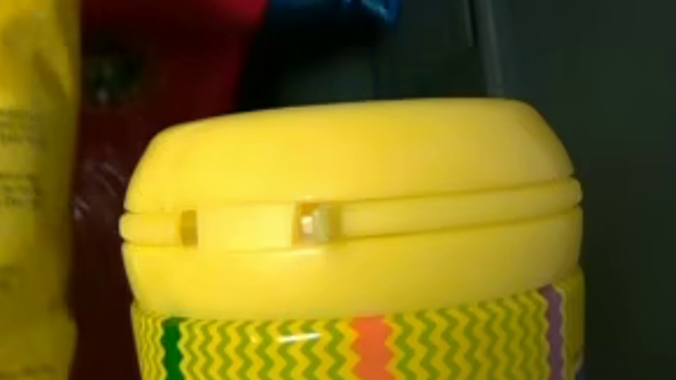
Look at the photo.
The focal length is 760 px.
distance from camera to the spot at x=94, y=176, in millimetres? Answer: 156
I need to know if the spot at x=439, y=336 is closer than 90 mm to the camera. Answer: yes
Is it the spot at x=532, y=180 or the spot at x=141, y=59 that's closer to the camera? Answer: spot at x=532, y=180
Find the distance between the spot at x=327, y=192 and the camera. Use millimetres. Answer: 72
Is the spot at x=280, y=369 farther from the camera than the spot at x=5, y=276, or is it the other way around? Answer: spot at x=5, y=276
